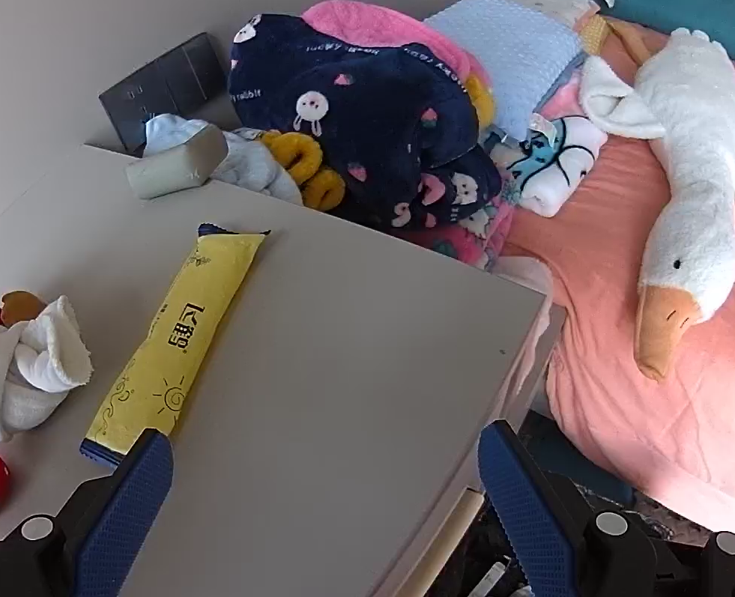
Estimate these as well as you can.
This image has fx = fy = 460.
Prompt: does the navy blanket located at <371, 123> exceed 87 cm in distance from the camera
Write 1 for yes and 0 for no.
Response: 0

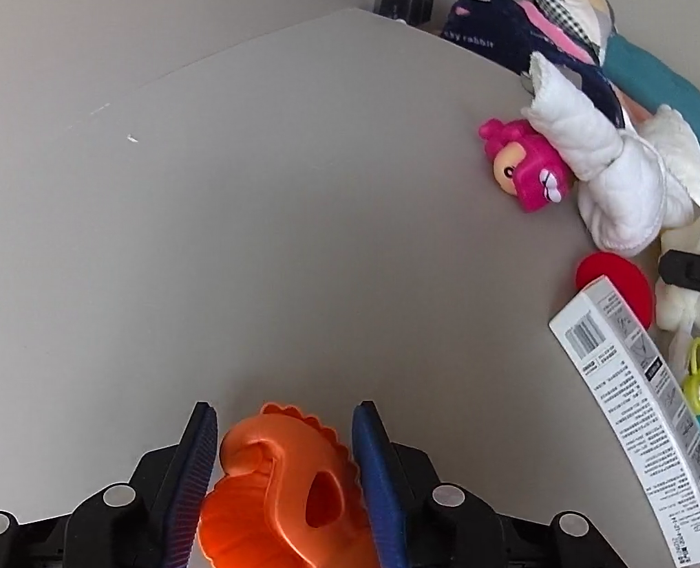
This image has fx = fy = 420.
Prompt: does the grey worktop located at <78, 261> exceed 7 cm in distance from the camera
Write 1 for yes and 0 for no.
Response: 1

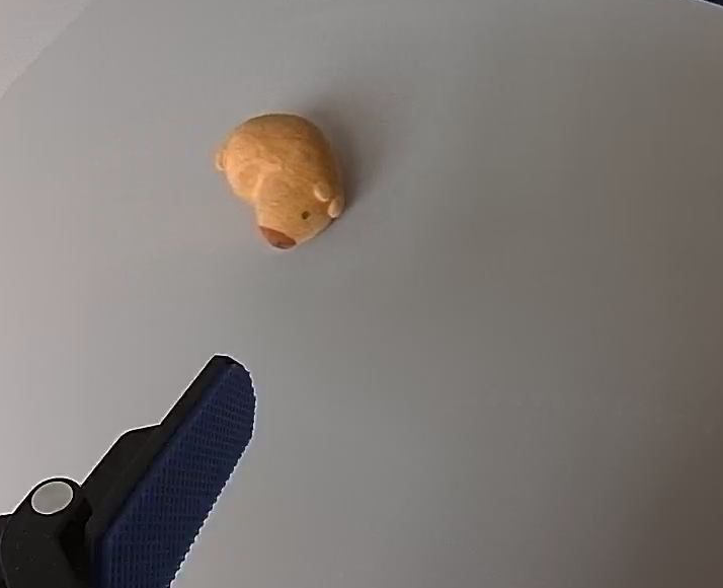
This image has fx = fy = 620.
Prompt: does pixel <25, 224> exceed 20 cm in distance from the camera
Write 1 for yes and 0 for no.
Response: 1

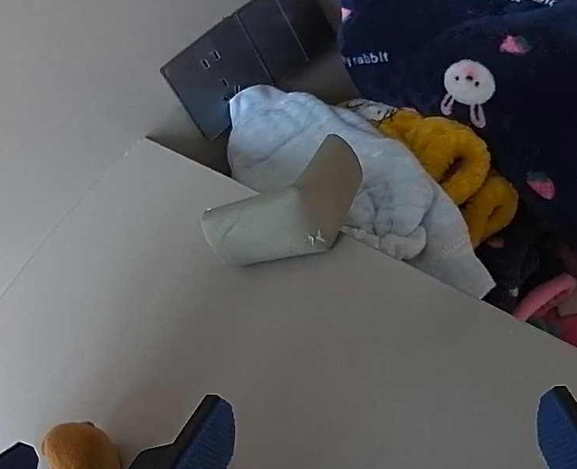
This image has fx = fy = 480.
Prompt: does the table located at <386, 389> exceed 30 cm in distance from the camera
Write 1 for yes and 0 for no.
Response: 0

